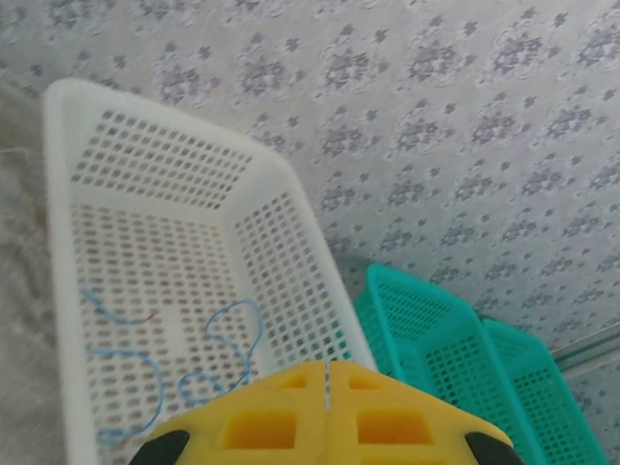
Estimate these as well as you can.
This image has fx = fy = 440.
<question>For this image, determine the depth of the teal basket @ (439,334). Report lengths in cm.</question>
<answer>I'd say 66.1 centimetres.</answer>
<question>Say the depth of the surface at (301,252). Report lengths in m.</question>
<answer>It's about 0.467 metres away.</answer>
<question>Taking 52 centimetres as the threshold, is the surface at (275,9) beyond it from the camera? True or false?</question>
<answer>false</answer>
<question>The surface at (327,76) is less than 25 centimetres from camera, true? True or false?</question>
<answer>false</answer>
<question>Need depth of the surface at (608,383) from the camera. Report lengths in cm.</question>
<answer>Close to 77.8 centimetres.</answer>
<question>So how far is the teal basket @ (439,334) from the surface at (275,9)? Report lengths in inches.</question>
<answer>It comes to 19.6 inches.</answer>
